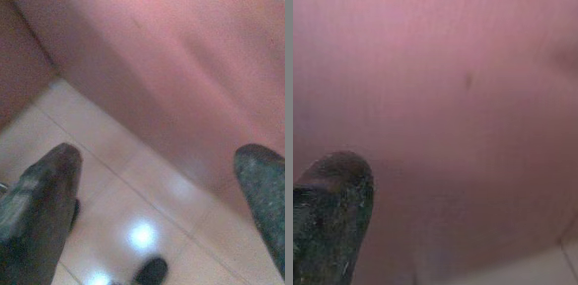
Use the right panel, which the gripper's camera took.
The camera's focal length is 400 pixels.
(1) Along the viewing direction, how far away is the spot at x=556, y=101? Reply in plain English.
Solution: 13.7 inches, roughly.
(2) For this image, determine the depth of the dark red cupboard door at pixel x=448, y=55. Reply in plain English.
Solution: It's roughly 10.8 inches from the lens.
(3) Estimate the extra distance from the camera to the spot at x=432, y=135 compared with the spot at x=527, y=27. Reply in plain English.
Solution: By about 2.8 inches.
(4) Which has the larger distance to the camera, the spot at x=343, y=157 or the spot at x=444, y=174? Reply in plain English.
Solution: It's the spot at x=444, y=174.
